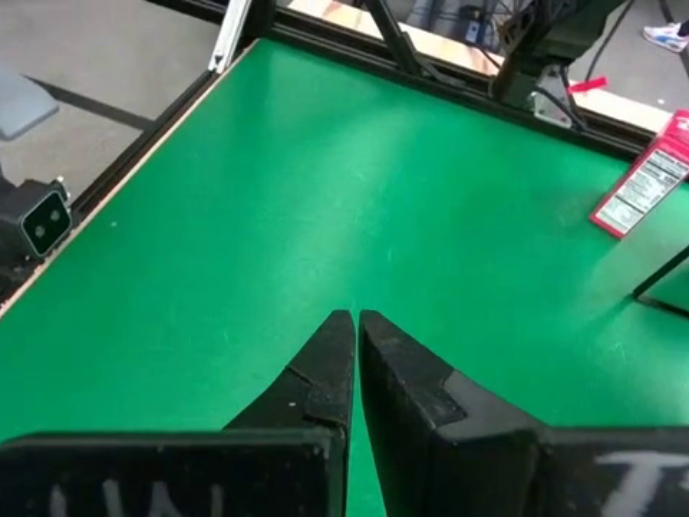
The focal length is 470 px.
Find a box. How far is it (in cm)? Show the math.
Pixel: (678, 150)
Edges: (637, 159), (672, 189)
Size in the image = √((672 - 637)² + (189 - 159)²) = 46 px
True size ≈ 4.5 cm
Distance = focal length × true size / size in the image = 470 × 4.5 / 46 = 46.0 cm
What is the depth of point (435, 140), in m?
0.58
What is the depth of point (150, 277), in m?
0.39
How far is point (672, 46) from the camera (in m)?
3.05
